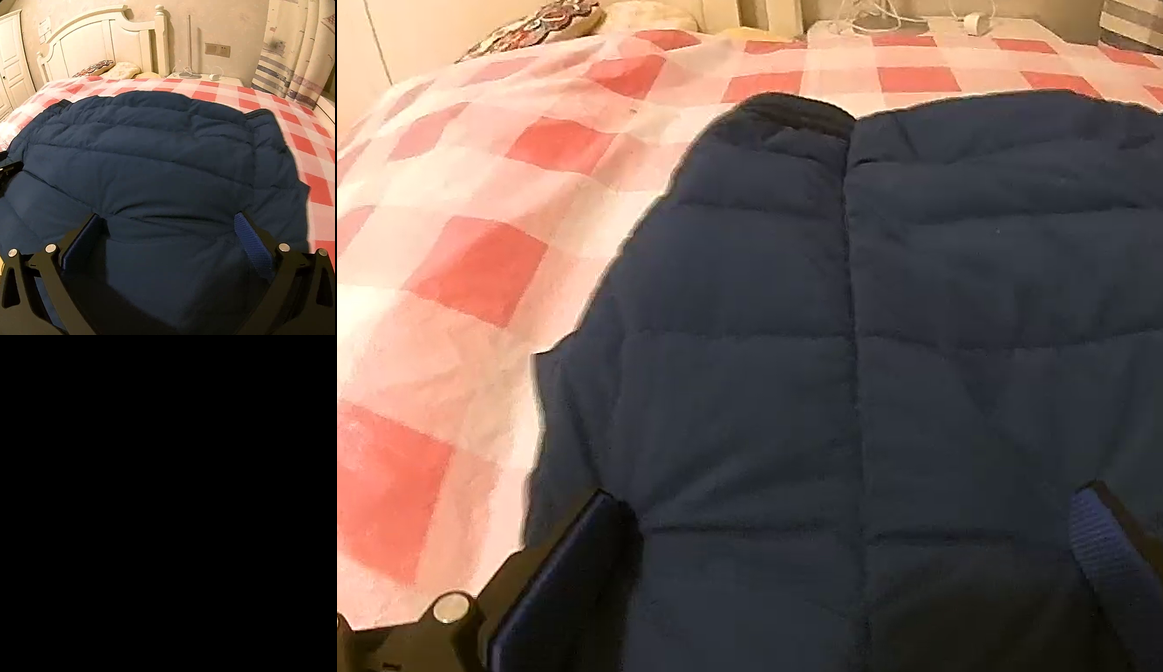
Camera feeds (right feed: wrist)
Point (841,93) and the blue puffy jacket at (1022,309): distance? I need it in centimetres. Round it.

28 centimetres

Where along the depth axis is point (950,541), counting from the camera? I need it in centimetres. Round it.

9 centimetres

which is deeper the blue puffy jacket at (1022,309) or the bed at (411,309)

The bed

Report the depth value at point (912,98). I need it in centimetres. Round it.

33 centimetres

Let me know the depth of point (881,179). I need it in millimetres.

173 millimetres

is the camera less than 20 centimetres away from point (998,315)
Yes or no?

Yes

